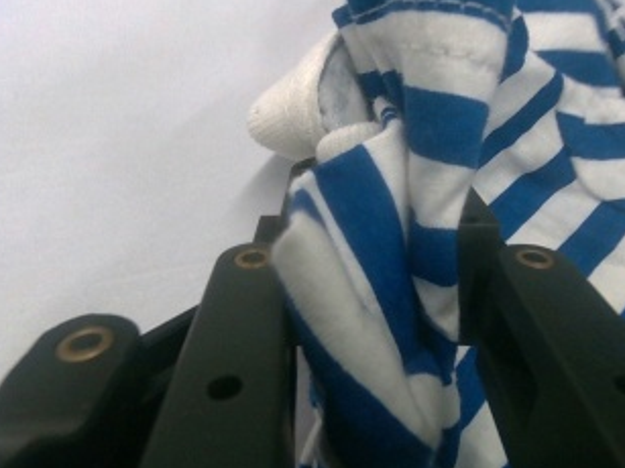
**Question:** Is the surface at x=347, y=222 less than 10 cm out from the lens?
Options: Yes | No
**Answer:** Yes

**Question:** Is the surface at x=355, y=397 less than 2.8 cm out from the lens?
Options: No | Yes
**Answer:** No

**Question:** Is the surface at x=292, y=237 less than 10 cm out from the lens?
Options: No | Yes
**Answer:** Yes

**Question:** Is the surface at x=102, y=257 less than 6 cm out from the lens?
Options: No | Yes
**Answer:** No

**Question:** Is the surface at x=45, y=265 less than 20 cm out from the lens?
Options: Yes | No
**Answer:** Yes

